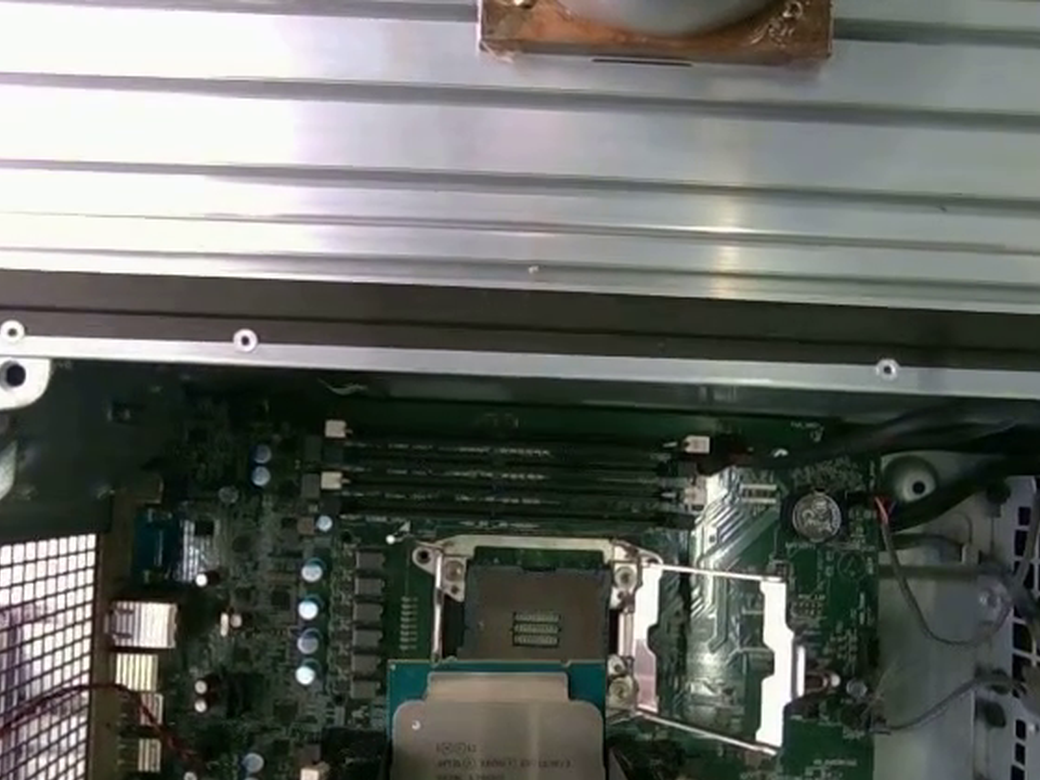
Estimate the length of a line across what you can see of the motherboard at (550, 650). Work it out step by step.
Real span ≈ 30.5 cm
Opposite edges: (109, 622), (873, 672)
Apparent span = sqrt((873 - 109)^2 + (672 - 622)^2) = 766 px
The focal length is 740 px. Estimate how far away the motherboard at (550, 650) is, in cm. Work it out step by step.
Depth = focal length * real span / apparent span = 740 * 30.5 / 766 = 29.5 cm
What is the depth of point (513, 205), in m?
0.329
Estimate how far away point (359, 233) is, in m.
0.327
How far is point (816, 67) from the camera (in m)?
0.331
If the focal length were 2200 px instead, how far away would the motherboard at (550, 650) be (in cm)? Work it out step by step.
Depth = focal length * real span / apparent span = 2200 * 30.5 / 766 = 87.6 cm
